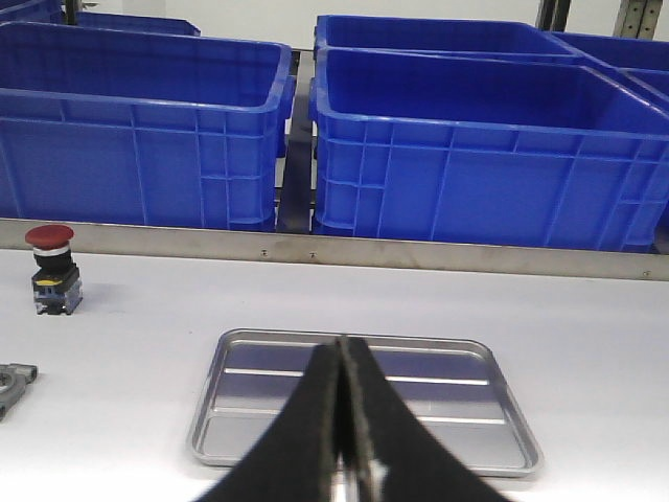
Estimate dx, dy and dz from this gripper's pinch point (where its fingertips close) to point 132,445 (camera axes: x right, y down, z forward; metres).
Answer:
(-0.135, 0.104, 0.227)

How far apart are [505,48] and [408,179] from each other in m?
0.69

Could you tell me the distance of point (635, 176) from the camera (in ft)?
1.85

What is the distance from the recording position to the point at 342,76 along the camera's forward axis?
2.662 ft

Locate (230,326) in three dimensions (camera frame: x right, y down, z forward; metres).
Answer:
(-0.093, 0.081, 0.477)

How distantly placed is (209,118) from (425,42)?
716mm

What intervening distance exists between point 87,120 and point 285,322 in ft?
0.95

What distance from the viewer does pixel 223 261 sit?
59.4 centimetres

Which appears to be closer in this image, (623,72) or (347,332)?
(347,332)

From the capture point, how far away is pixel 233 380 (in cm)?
40.5

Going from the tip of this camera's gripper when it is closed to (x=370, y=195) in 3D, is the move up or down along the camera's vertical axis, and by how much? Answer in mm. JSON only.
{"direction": "up", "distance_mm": 82}

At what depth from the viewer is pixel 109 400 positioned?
38.0 cm

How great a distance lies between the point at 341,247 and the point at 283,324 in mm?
147

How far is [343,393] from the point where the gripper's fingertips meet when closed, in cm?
2.7

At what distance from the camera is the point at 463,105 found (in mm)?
837

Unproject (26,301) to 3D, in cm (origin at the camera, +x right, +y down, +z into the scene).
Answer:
(-28.8, 5.9, 49.1)

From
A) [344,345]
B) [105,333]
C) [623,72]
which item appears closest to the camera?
[344,345]

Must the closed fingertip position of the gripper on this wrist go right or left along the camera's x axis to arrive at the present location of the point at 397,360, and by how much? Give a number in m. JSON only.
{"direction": "right", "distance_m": 0.054}

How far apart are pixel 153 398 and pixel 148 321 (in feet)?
0.35

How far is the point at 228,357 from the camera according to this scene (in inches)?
16.98

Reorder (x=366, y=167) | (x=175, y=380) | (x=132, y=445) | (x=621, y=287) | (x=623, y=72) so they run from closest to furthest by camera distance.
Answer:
(x=132, y=445)
(x=175, y=380)
(x=366, y=167)
(x=621, y=287)
(x=623, y=72)

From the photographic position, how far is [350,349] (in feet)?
0.35

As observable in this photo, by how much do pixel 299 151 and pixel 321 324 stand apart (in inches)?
15.80

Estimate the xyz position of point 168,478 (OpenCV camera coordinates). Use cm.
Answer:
(-10.1, 14.8, 32.2)

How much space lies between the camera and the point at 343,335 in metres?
0.47

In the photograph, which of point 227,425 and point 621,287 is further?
point 621,287

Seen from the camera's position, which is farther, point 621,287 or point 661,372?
point 621,287
